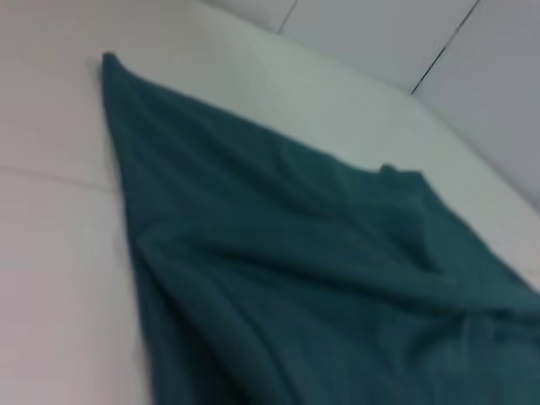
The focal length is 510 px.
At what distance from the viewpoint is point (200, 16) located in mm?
784

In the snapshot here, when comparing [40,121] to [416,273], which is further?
[416,273]

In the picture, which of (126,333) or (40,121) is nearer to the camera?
(126,333)

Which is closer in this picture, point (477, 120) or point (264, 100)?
point (264, 100)

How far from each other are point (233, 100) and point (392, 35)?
0.61 m

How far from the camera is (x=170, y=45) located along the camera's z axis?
0.62m

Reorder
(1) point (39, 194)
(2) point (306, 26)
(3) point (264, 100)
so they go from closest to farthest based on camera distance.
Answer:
(1) point (39, 194)
(3) point (264, 100)
(2) point (306, 26)

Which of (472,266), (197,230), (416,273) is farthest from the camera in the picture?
(472,266)

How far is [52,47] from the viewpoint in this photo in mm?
455

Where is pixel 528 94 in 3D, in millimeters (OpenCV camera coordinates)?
(491, -208, 967)

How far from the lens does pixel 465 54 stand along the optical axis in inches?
42.74

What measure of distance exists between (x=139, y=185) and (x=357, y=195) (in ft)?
0.77

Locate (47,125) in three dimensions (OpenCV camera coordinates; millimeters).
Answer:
(-150, -56, 359)

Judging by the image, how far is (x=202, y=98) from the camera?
1.755 feet

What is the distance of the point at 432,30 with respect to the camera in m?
1.08

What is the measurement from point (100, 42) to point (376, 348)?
39.3cm

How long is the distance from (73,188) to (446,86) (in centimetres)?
97.3

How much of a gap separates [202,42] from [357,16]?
0.43m

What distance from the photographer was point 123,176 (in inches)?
13.84

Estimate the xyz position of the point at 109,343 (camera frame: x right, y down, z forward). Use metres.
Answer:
(-0.074, 0.065, 0.245)

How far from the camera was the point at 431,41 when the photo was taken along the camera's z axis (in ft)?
3.61

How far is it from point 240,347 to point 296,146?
313mm

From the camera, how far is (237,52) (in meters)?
0.74
